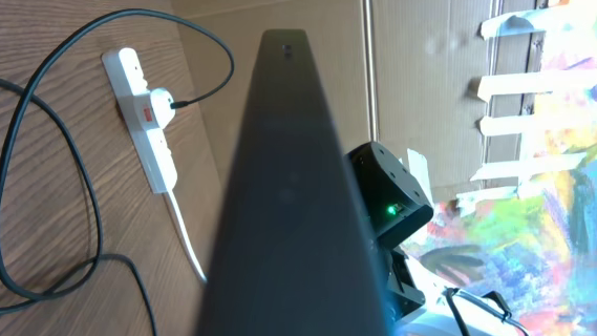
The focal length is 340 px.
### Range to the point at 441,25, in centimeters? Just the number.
84.0

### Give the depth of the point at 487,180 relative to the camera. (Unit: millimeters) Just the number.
1029

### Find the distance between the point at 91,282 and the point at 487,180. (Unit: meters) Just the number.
1.042

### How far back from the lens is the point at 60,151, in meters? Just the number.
0.315

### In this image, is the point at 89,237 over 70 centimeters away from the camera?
no

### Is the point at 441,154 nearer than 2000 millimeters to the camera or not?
yes

